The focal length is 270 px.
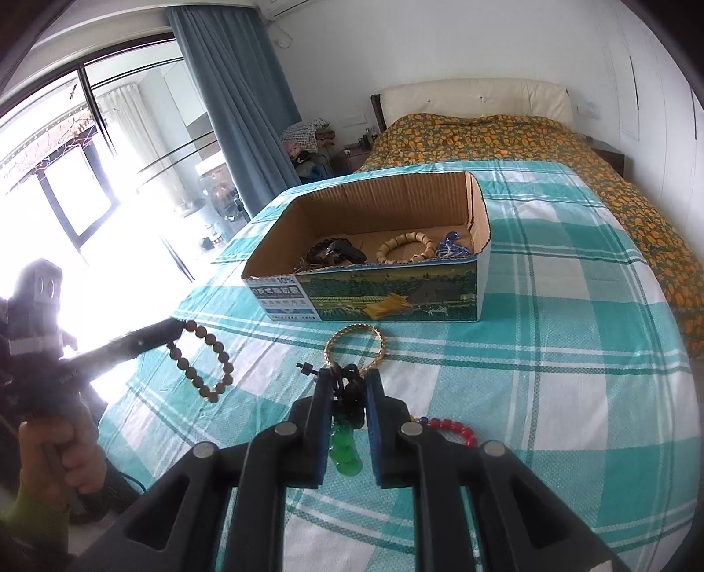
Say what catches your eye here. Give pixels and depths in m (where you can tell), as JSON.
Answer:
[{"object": "gold bangle", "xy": [354, 346]}, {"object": "green pendant", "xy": [346, 449], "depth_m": 0.111}, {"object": "orange patterned blanket", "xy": [506, 132], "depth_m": 1.406}]

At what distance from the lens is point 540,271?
277mm

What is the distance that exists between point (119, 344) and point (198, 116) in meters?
3.048

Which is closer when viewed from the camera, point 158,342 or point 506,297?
point 158,342

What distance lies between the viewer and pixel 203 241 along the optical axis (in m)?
2.869

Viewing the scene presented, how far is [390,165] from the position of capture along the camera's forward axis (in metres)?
1.591

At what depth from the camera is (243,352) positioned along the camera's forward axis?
346 mm

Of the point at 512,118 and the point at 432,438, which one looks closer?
the point at 432,438

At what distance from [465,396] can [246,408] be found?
23.3 cm

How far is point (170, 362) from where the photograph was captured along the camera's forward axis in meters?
0.384

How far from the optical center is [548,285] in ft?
0.849

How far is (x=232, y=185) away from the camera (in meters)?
2.194

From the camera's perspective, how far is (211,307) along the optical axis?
1.505 ft

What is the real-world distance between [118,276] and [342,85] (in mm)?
2835

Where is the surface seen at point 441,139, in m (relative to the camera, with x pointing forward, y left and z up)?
(1.597, -0.677, 1.187)

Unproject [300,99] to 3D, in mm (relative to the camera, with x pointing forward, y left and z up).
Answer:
(2117, 465, 2070)

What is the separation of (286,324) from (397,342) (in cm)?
15.7
